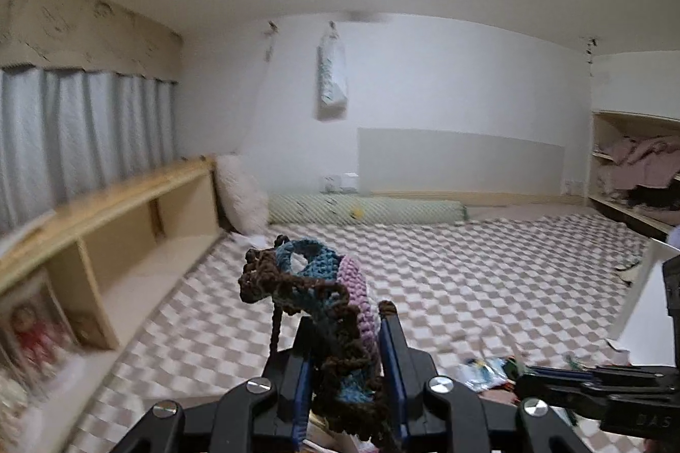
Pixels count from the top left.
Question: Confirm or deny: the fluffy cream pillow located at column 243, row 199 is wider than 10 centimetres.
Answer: Yes.

